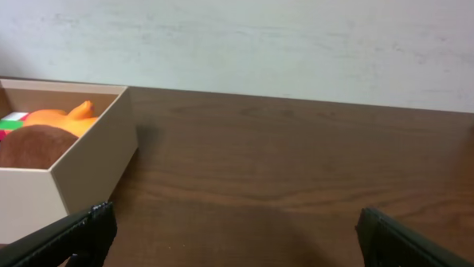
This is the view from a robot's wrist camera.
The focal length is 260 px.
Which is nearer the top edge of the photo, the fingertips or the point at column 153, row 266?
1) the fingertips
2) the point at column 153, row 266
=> 1)
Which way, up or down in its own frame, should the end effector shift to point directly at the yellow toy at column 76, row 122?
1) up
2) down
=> 2)
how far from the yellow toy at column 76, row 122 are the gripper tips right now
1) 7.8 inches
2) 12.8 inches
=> 2)
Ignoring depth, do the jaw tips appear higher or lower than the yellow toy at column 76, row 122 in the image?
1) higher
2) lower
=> 2)
